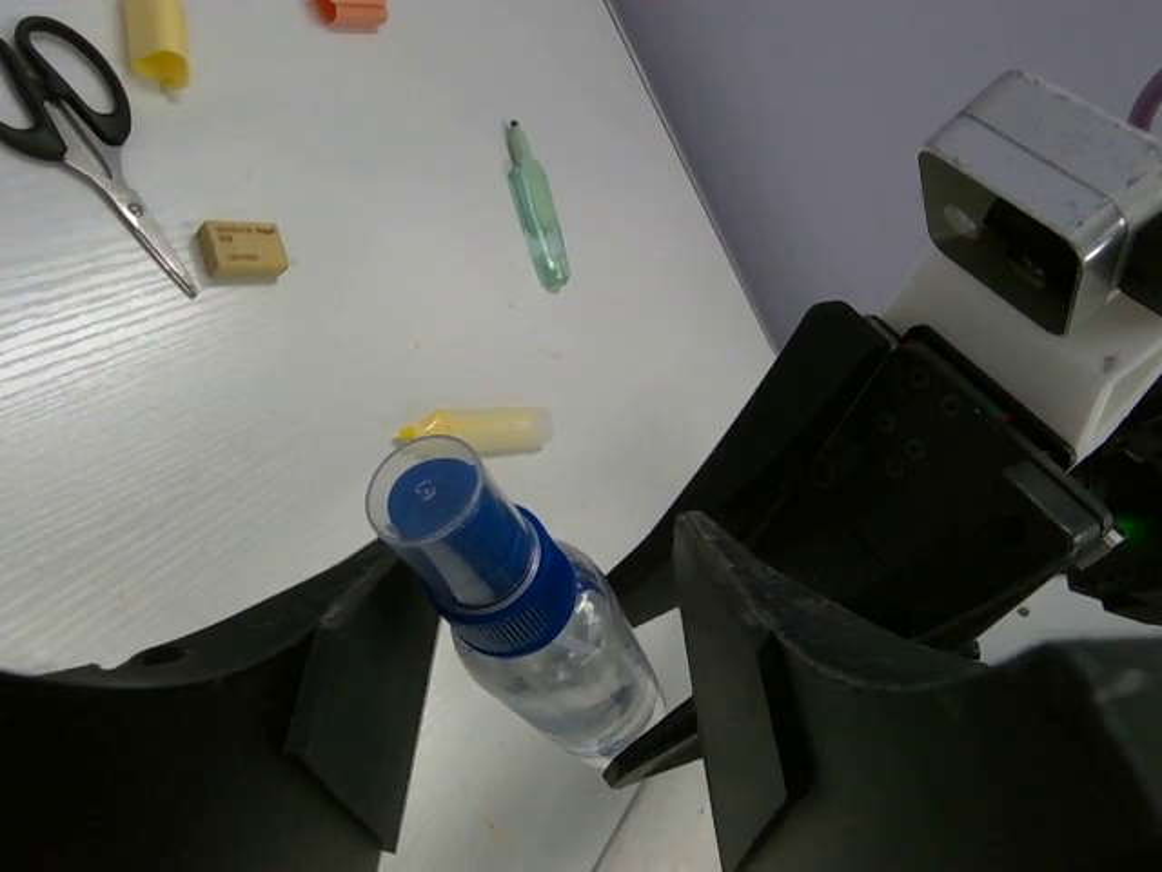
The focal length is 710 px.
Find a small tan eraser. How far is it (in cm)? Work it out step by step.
Position in the image: (240, 249)
Endpoints: (243, 222), (243, 277)
Apparent size = 277 - 222 = 55 px
Real size: about 2.4 cm
Distance from the camera = focal length * real size / apparent size = 710 * 2.4 / 55 = 31.0 cm
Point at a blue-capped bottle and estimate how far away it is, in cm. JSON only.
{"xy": [541, 634], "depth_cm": 12.2}
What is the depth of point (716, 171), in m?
0.700
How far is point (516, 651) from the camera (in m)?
0.122
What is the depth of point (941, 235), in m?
0.158
